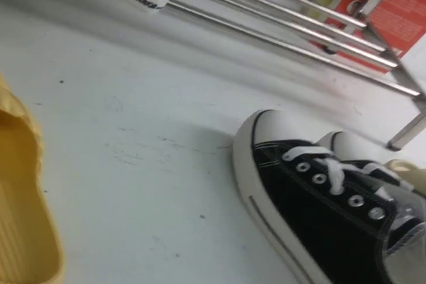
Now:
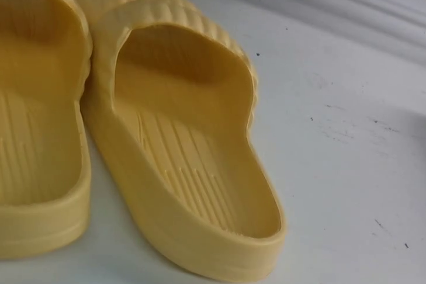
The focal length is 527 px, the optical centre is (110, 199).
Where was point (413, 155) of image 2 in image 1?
[192, 168]
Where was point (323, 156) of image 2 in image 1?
[113, 181]
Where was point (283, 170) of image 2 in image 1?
[77, 200]
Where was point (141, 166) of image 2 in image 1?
out of view
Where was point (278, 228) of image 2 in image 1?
[57, 270]
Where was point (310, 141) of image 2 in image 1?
[103, 167]
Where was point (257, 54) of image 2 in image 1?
[60, 82]
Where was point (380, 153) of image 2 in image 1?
[164, 170]
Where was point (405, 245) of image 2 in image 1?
[175, 254]
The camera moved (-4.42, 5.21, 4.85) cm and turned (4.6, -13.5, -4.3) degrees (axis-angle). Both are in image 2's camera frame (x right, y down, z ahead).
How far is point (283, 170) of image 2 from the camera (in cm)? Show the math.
In image 1: (77, 200)
Lens distortion: small
Without the rotation = (77, 200) rotated by (-4.6, 13.5, 4.3) degrees = (201, 245)
Disparity in x = 201 − 283 = -82 px
Pixels from centre = 201 − 110 = 91 px
Depth = (focal length × move right − pixels from centre × move ahead) ÷ disparity = (527 × (-4.42) − 91 × 4.85) ÷ (-82) = (-2329.34 − 441.35) ÷ (-82) = -2770.69 ÷ (-82) = 33.8 cm
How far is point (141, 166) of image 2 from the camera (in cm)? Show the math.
In image 1: out of view, so can't triangulate
Estimated depth ≈ 25.7 cm
